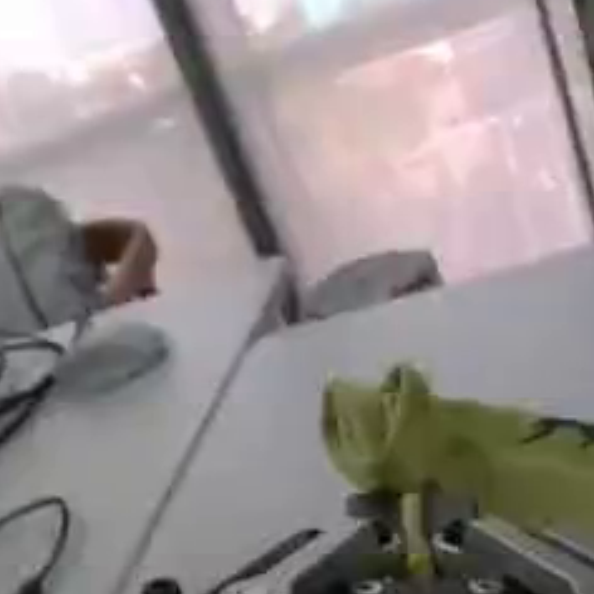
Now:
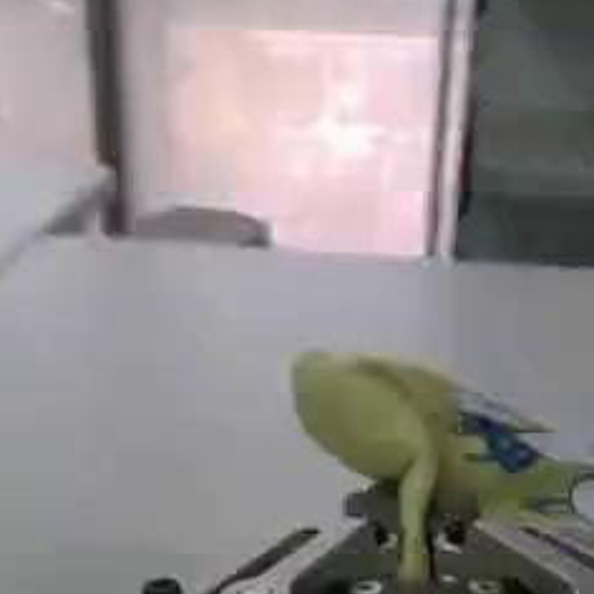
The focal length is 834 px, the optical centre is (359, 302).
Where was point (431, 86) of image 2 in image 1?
[540, 60]
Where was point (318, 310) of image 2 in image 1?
[537, 324]
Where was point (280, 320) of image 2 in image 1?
[505, 346]
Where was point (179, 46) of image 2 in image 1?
[288, 117]
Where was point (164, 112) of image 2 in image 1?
[299, 182]
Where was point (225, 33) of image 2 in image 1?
[328, 90]
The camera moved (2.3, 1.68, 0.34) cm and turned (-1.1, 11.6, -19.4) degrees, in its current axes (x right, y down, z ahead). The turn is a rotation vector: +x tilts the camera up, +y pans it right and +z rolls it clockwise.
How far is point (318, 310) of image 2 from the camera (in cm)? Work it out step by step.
Match in image 1: (537, 324)
Lens distortion: small
Corrected for the turn = (537, 324) rotated by (1.1, -11.6, 19.4) degrees = (354, 337)
Parallax in x = 354 − 318 = 36 px
Pixels from centre = 354 − 359 = -5 px
Depth = (focal length × move right − pixels from centre × move ahead) / parallax = (834 × 2.3 − (-5) × 0.34) / 36 = (1918.2 − (-1.7)) / 36 = 1919.9 / 36 = 53.3 cm
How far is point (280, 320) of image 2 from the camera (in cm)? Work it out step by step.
Match in image 1: (505, 346)
Lens distortion: small
Corrected for the turn = (505, 346) rotated by (1.1, -11.6, 19.4) degrees = (318, 347)
Parallax in x = 318 − 280 = 38 px
Pixels from centre = 318 − 359 = -41 px
Depth = (focal length × move right − pixels from centre × move ahead) / parallax = (834 × 2.3 − (-41) × 0.34) / 38 = (1918.2 − (-13.94)) / 38 = 1932.14 / 38 = 50.8 cm
